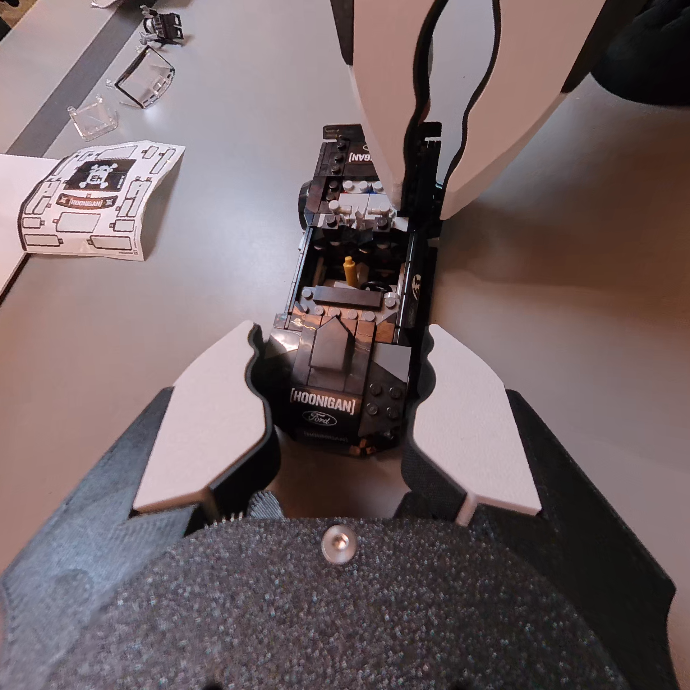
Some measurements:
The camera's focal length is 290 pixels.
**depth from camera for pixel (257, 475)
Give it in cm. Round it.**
7 centimeters

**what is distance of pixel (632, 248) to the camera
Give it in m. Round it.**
0.14 meters

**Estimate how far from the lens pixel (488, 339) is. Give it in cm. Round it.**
14 centimeters

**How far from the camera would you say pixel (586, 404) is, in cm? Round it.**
13 centimeters

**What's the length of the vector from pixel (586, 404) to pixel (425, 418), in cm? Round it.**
10 centimeters

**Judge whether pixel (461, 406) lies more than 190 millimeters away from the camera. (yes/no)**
no

